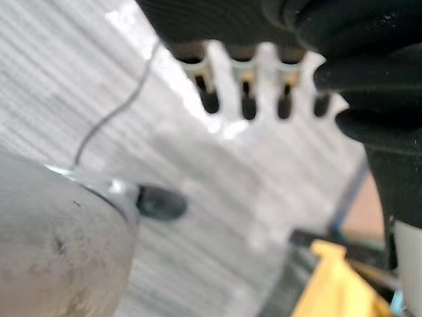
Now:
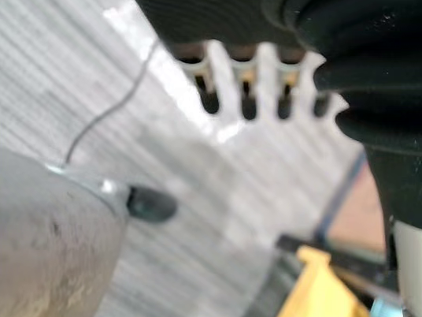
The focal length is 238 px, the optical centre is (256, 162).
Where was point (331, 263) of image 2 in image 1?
[346, 257]
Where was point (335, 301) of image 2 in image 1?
[353, 295]
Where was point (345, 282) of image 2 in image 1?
[362, 275]
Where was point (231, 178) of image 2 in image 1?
[240, 174]
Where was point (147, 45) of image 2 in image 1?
[149, 45]
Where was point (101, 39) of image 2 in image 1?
[104, 41]
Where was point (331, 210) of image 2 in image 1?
[345, 203]
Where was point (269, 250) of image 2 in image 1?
[283, 245]
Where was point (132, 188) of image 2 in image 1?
[141, 187]
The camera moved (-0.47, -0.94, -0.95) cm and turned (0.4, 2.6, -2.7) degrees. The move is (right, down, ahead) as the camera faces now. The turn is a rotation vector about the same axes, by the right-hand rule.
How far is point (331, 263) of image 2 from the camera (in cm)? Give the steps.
Match in image 1: (346, 257)
Lens distortion: small
Without the rotation = (346, 257) rotated by (-0.4, -2.6, 2.7) degrees = (330, 261)
Disparity in y = 261 - 263 = -2 px, too small to triangulate
Estimated depth ≈ 49.2 cm
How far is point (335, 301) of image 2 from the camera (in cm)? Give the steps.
Match in image 1: (353, 295)
Lens distortion: small
Without the rotation = (353, 295) rotated by (-0.4, -2.6, 2.7) degrees = (335, 299)
Disparity in y = 299 - 301 = -2 px, too small to triangulate
Estimated depth ≈ 50.5 cm
